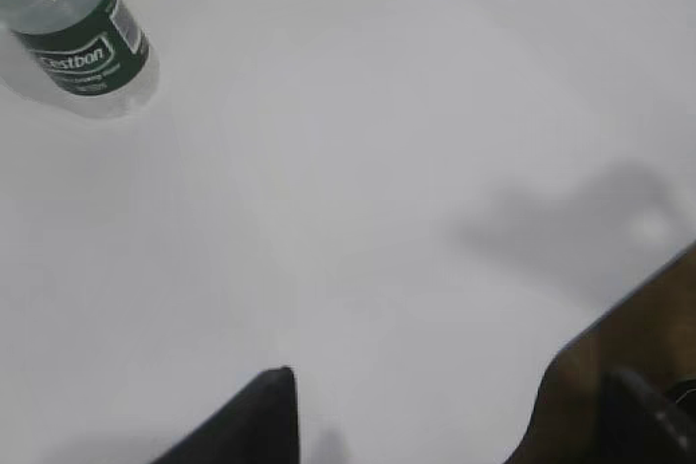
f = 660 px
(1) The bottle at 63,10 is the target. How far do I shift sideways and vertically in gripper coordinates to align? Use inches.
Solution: Left: 7.5 in, up: 2.4 in
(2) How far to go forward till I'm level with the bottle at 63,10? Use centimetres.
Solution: Approximately 25.6 cm
